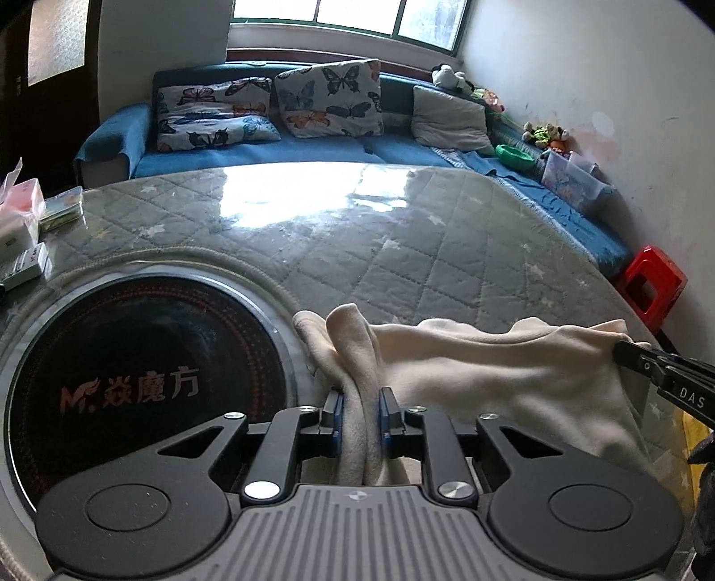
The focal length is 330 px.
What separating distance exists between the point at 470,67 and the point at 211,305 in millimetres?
3230

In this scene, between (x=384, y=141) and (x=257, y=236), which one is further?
(x=384, y=141)

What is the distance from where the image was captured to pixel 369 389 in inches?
6.20

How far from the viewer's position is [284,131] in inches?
59.89

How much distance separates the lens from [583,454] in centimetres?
6.4

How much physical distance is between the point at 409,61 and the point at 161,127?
2124 mm

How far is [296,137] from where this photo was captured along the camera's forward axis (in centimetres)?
148.6

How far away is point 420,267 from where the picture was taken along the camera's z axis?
327mm

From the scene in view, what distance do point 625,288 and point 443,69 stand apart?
6.079 ft

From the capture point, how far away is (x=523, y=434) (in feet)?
0.27

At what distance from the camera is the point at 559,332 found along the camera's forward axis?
204 millimetres

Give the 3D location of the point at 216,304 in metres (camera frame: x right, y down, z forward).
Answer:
(-0.115, -0.008, 0.249)

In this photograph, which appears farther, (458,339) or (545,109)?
(545,109)

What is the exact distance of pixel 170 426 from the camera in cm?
17.4

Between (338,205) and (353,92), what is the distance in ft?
5.35

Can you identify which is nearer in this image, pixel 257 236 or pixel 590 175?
pixel 257 236

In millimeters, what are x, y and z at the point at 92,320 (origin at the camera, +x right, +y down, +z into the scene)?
(-220, 5, 208)

